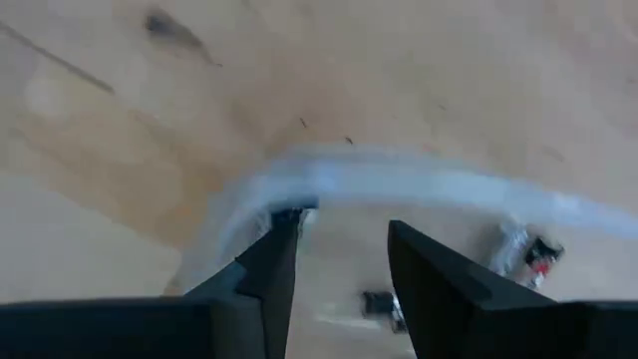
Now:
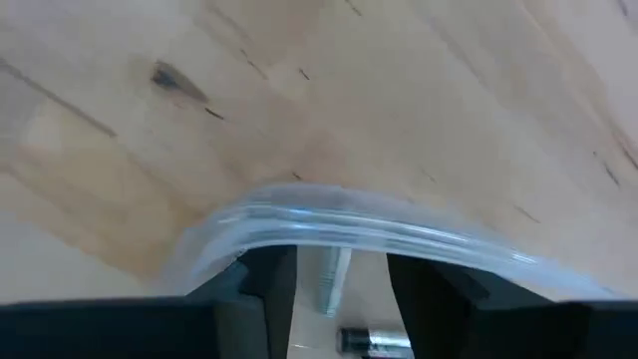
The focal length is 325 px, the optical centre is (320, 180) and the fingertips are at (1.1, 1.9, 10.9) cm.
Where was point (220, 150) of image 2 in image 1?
[223, 100]
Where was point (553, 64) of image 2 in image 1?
out of view
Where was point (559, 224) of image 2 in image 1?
[587, 162]
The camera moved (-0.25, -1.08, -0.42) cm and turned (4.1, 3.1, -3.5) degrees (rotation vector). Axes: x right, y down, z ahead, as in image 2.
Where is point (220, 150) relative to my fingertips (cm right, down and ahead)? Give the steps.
Match in image 1: (223, 100)
Lens distortion: small
Corrected for the turn = (223, 100) rotated by (-4.1, -3.1, 3.5) degrees = (210, 117)
Parallax in y = 117 - 150 = -33 px
Pixels from centre = 117 - 180 = -63 px
Depth = (focal length · move down - pixels from centre · move ahead) / parallax = (325 · (-1.08) - (-63) · (-0.42)) / (-33) = (-351 - 26.46) / (-33) = -377.46 / (-33) = 11.4 cm
Right of the camera = (x - centre x) · depth / focal length = (220 - 320) · 11.4 / 325 = -3.5 cm
Down from the camera = (y - centre y) · depth / focal length = (150 - 180) · 11.4 / 325 = -1.1 cm
From the fingertips = (right, down, depth) - fingertips = (-3.5, -1.1, 11.4) - (1.1, 1.9, 10.9) = (-4.6, -3.0, 0.5) cm
Is that point where the fingertips would close? no
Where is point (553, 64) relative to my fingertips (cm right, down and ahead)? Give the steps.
Match in image 1: out of view, so can't triangulate
Depth by eye ≈ 11.3 cm
Right of the camera = (x - centre x) · depth / focal length = (553 - 320) · 11.3 / 325 = 8.1 cm
Down from the camera = (y - centre y) · depth / focal length = (64 - 180) · 11.3 / 325 = -4.0 cm
From the fingertips = (right, down, depth) - fingertips = (8.1, -4.0, 11.3) - (1.1, 1.9, 10.9) = (7.0, -5.9, 0.4) cm
Is that point where the fingertips would close? no
